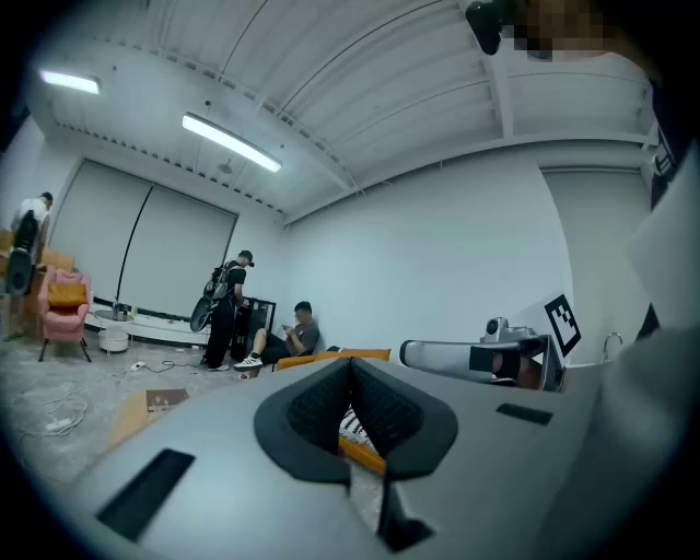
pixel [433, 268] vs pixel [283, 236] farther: pixel [283, 236]
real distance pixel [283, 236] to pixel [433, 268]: 3.3 m
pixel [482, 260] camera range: 1.1 m
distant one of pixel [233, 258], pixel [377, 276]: pixel [233, 258]
